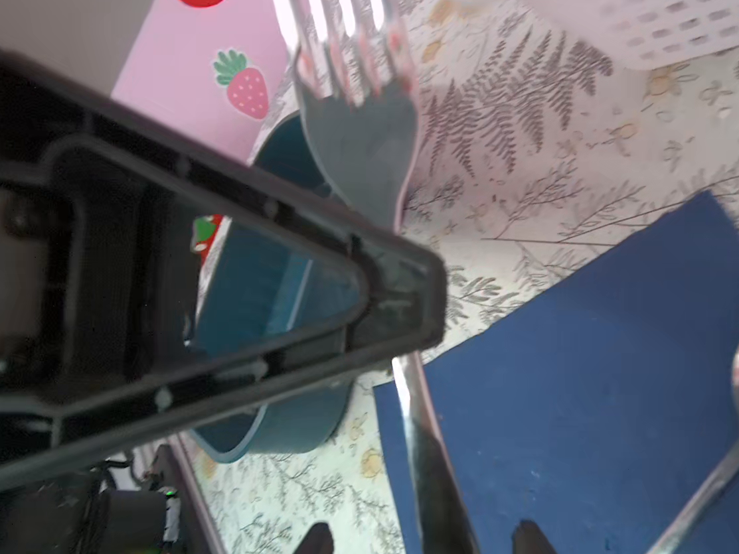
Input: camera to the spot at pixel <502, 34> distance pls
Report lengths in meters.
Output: around 0.312 meters
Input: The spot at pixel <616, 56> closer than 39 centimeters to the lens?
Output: yes
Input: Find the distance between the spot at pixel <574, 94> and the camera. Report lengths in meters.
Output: around 0.244 meters
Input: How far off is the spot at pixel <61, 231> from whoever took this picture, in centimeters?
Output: around 8.3 centimeters
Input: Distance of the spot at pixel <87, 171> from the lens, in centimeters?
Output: around 8.3 centimeters
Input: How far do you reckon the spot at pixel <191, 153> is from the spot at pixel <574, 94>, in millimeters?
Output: around 234 millimeters
